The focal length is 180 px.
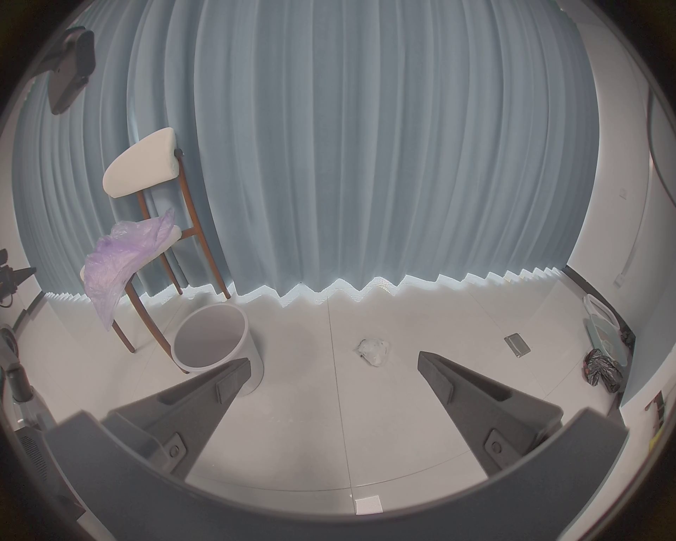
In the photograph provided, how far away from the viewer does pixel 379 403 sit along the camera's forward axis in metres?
0.47

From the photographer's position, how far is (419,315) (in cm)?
75.4

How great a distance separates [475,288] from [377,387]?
2.572ft

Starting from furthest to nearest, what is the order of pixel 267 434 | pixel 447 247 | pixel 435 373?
pixel 447 247 → pixel 267 434 → pixel 435 373

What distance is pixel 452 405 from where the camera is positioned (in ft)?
0.21

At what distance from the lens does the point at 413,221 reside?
0.70 meters

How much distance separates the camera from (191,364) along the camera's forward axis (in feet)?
1.27

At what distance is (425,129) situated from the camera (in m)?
0.51

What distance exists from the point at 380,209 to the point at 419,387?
642 mm

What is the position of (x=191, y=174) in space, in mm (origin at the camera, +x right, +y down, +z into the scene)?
(-566, -376, 538)

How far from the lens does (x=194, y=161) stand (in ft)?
1.71

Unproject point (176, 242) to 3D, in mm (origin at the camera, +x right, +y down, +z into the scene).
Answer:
(-784, -144, 708)

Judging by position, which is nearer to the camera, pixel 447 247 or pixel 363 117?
pixel 363 117

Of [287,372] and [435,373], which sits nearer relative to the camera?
[435,373]

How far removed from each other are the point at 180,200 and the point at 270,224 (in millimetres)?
494

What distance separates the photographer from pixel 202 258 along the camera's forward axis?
0.72 metres

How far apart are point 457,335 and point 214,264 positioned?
3.561ft

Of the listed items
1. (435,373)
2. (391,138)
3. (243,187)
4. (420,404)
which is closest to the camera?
(435,373)

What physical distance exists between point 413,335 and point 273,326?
1.857 ft

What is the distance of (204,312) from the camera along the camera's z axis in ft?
1.57

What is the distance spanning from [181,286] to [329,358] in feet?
2.98

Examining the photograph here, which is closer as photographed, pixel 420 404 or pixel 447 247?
pixel 420 404

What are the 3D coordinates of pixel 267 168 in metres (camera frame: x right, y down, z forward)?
(-0.243, -0.353, 0.557)
